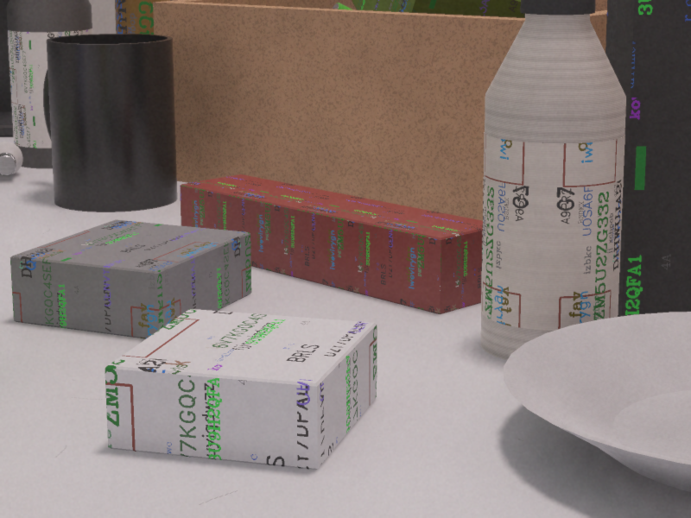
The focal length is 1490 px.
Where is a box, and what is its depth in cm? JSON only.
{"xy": [129, 277], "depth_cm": 64.3}
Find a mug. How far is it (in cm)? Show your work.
Position in the image: (111, 121)
Edges: (45, 124), (175, 120)
Apparent size = √((175 - 45)² + (124 - 120)²) = 130 px
True size ≈ 8.1 cm
Distance from the camera = focal length · true size / apparent size = 1490 · 8.1 / 130 = 92.8 cm
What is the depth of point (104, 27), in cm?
499.8
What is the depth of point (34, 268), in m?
0.663
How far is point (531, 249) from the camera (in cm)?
59.9
